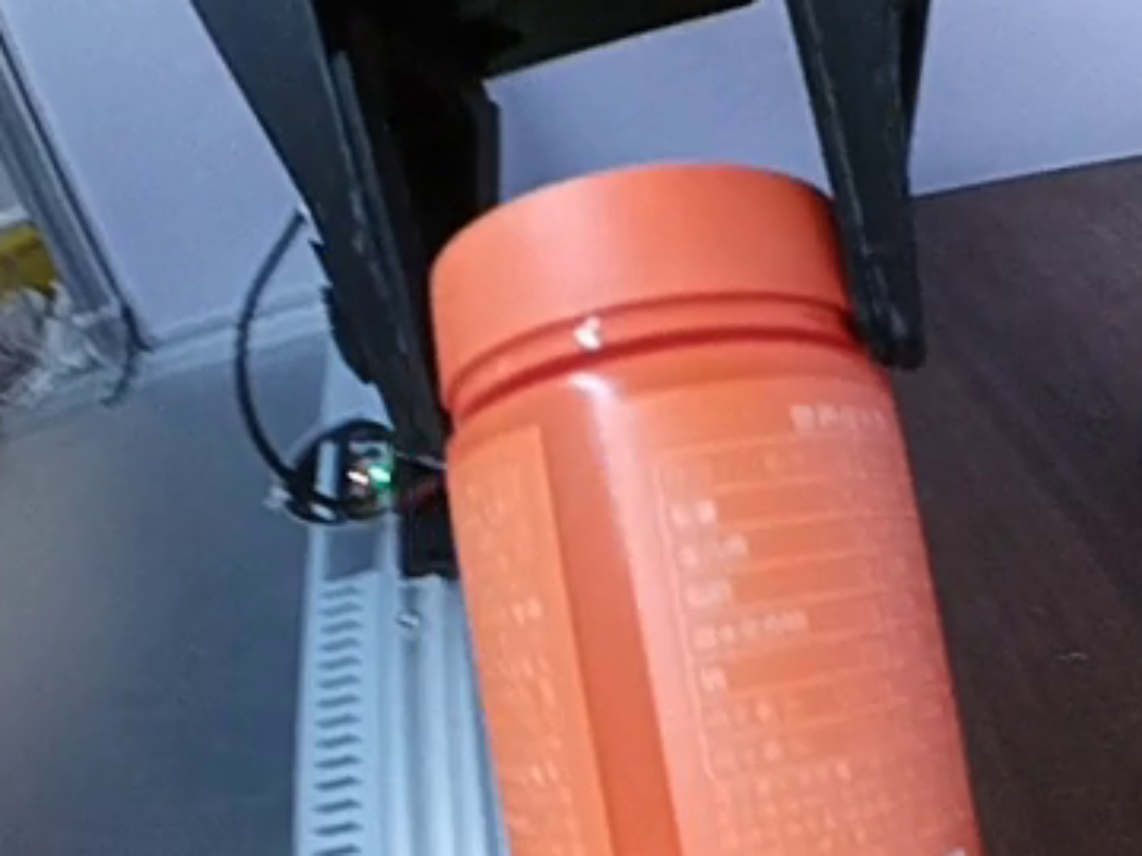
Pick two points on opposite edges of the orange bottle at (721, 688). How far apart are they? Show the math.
Real span: about 4.6 cm
Opposite edges: (492, 733), (941, 647)
Span in the image = sqrt((941 - 492)^2 + (733 - 647)^2) = 457 px
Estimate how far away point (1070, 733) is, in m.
0.389
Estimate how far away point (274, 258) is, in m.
0.650
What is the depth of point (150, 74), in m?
0.588
